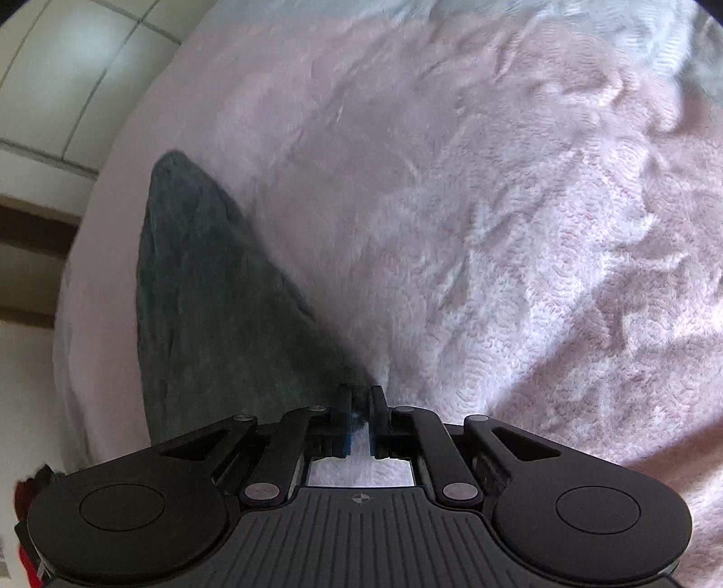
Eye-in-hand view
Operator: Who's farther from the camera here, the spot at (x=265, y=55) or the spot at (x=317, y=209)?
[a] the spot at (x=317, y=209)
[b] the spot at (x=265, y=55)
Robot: b
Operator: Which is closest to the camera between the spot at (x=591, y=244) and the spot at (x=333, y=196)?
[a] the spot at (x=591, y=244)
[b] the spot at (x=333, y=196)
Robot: a
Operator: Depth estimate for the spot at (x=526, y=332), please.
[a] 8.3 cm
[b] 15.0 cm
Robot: b
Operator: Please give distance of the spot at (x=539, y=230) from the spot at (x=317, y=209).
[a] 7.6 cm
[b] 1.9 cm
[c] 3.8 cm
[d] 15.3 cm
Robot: d
